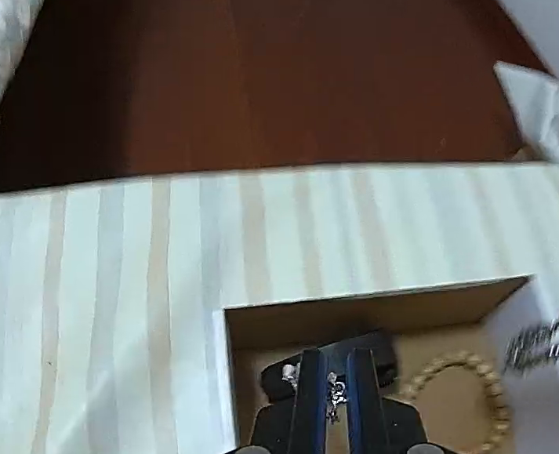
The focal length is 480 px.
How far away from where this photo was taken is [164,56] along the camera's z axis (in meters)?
1.067

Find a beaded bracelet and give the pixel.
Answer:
(457, 408)

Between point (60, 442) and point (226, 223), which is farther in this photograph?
point (226, 223)

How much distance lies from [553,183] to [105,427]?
1.308 feet

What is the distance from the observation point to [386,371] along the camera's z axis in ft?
0.822

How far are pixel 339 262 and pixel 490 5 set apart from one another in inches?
49.41

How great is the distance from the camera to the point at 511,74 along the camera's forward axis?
2.743ft

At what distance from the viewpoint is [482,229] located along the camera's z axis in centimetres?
34.3

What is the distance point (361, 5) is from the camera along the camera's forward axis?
122.6cm

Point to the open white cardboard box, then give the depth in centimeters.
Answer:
[553, 427], 22.3 centimeters

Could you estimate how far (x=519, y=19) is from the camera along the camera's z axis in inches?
43.59

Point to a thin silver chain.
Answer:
(334,396)

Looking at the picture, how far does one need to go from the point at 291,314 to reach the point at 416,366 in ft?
0.331

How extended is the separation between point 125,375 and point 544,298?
249mm

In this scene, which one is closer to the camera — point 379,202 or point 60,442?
point 60,442

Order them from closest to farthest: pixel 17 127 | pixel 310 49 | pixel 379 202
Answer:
pixel 379 202 → pixel 17 127 → pixel 310 49

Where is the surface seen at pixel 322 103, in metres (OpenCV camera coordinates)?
(0.091, -0.268, 1.020)

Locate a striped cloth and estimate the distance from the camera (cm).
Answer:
[53, 332], 28.4 cm

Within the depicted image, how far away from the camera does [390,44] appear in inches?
45.03

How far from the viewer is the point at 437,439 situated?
0.864ft

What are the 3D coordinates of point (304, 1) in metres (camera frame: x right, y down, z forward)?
(0.057, -0.617, 1.213)
